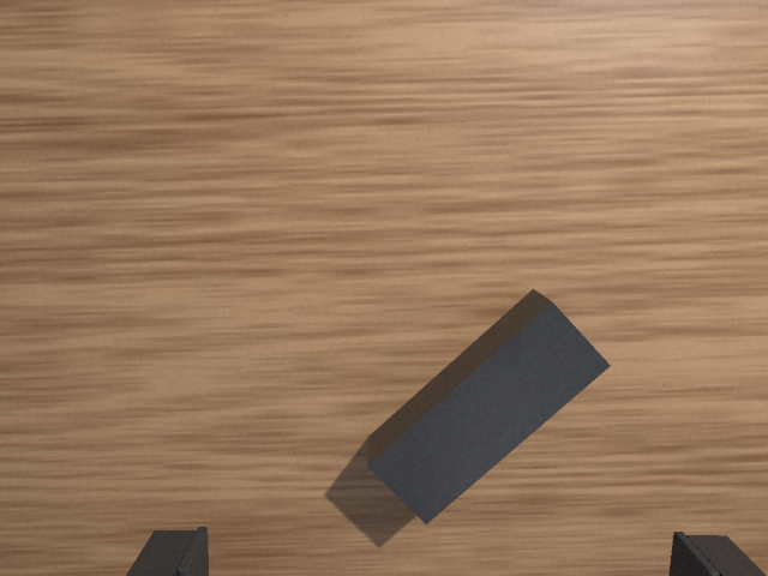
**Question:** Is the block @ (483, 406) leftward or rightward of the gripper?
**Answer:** right

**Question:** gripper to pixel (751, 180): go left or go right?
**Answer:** right

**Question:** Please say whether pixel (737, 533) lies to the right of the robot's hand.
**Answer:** Yes

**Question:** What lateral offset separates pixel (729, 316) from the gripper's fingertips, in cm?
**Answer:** right by 14

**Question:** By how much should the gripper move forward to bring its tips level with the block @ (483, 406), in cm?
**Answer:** 11

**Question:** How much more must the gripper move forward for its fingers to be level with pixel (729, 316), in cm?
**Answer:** 13

